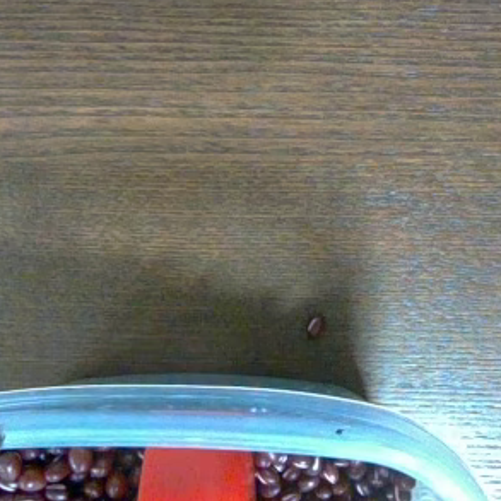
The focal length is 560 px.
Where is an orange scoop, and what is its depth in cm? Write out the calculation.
Position in the image: (194, 479)
Edges: (141, 479), (252, 479)
Size in the image = 252 - 141 = 111 px
Physical size ≈ 3.0 cm
Depth = focal length × physical size / size in the image = 560 × 3.0 / 111 = 15.1 cm
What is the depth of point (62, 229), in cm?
20.1
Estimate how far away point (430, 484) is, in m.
0.129
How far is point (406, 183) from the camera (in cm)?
19.7
